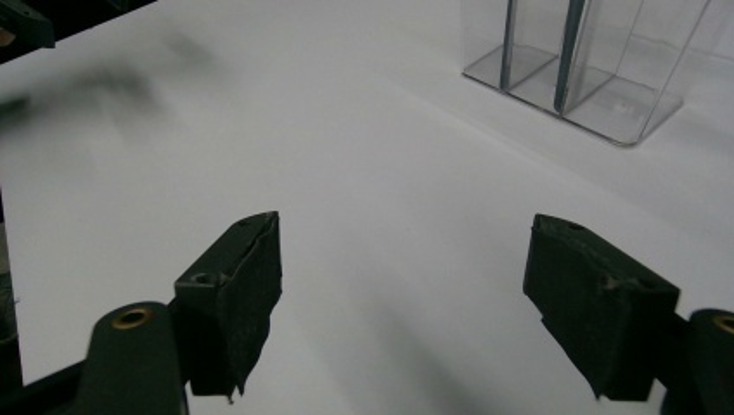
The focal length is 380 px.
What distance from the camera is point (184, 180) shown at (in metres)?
0.262

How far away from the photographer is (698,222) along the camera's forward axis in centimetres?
17.1

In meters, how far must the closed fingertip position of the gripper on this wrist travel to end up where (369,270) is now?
0.079

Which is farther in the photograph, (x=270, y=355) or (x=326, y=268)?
(x=326, y=268)

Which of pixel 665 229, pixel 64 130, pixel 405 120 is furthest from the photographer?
pixel 64 130

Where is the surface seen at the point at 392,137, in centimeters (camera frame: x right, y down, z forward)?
(1.7, -4.6, 24.8)

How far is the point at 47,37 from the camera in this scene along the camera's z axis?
0.259 m

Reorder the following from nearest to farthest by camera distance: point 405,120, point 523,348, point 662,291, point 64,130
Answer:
point 662,291 < point 523,348 < point 405,120 < point 64,130

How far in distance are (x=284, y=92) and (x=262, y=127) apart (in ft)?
0.143

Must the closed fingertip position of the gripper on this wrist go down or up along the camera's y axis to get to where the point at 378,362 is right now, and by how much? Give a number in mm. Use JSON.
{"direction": "down", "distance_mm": 59}

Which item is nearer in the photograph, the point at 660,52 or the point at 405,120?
the point at 660,52

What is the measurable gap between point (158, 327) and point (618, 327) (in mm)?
79

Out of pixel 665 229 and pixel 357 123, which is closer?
pixel 665 229

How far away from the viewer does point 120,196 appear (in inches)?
10.43

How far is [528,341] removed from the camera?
152 mm

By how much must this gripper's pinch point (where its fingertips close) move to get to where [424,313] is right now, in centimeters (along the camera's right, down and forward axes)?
(1.7, 4.1, 5.5)

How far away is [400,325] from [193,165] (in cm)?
19.4

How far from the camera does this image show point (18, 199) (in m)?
0.285

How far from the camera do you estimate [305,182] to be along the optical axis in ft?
0.775

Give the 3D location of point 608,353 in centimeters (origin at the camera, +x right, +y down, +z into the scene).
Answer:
(4.4, 2.7, 6.9)

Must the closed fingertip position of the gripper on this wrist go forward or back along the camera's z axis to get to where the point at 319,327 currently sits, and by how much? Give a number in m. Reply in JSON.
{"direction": "forward", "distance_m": 0.061}

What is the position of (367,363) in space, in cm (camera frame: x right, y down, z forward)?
(0.1, 6.6, 15.9)

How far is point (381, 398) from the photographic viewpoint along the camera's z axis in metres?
0.149

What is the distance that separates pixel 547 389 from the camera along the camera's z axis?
14.0cm

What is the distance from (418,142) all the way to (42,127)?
35.6 cm

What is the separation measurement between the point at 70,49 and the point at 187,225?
401 mm

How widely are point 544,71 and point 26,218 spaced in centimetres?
36.2
